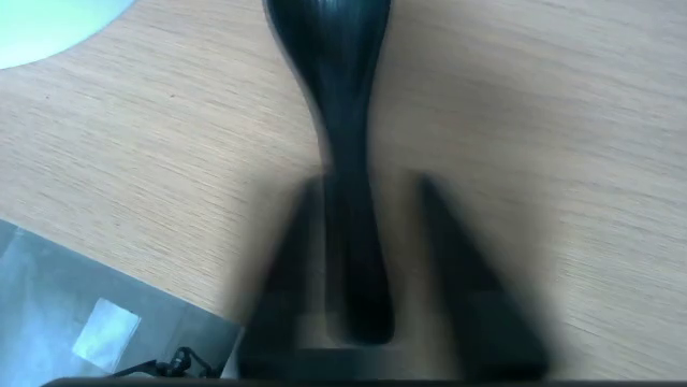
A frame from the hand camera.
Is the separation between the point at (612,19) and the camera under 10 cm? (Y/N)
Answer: N
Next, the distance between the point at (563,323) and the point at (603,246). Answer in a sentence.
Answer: From the point at (563,323) to the point at (603,246) it is 3.0 cm.
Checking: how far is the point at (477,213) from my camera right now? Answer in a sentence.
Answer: Measured from the camera, the point at (477,213) is 12.5 cm away.
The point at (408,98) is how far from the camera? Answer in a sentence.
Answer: Seen from the camera, the point at (408,98) lies at a depth of 13.2 cm.
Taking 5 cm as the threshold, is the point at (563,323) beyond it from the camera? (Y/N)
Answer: Y
